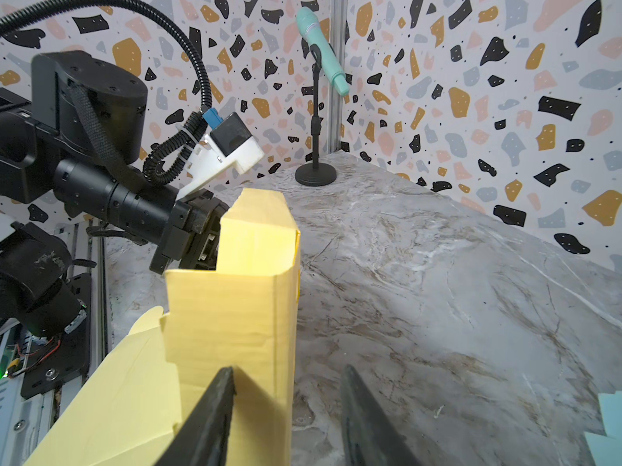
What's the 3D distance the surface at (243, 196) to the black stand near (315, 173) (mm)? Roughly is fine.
602

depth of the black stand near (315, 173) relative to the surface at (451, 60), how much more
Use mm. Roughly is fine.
154

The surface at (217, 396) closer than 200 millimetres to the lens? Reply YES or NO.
YES.

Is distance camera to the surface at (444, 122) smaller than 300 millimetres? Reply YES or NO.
NO.

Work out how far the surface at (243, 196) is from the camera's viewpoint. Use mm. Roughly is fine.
134

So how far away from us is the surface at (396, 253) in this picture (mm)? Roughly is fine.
491

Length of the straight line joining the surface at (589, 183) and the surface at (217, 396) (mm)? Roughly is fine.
634

